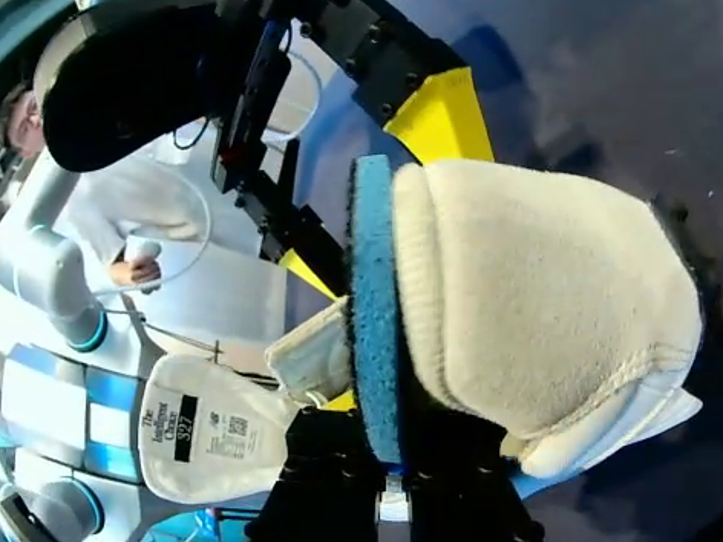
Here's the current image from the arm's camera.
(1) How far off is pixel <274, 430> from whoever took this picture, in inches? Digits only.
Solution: 5.7
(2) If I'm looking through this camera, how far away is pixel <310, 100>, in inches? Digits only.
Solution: 68.3
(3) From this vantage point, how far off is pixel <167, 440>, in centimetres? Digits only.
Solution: 11.6
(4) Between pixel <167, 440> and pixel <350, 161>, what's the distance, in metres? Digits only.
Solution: 0.394
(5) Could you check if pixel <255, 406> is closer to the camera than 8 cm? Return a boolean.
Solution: False
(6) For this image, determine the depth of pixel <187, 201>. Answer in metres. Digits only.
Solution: 0.725
